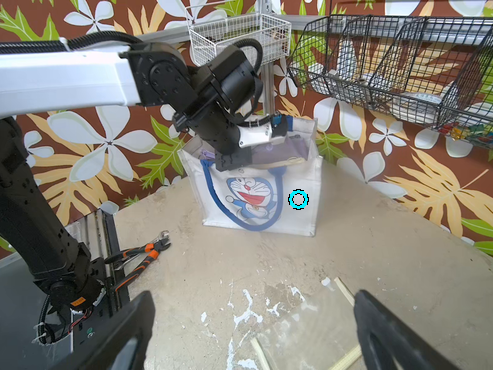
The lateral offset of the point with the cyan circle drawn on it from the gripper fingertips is 0.101 m to the right.
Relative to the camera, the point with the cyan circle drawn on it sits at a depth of 0.476 m.
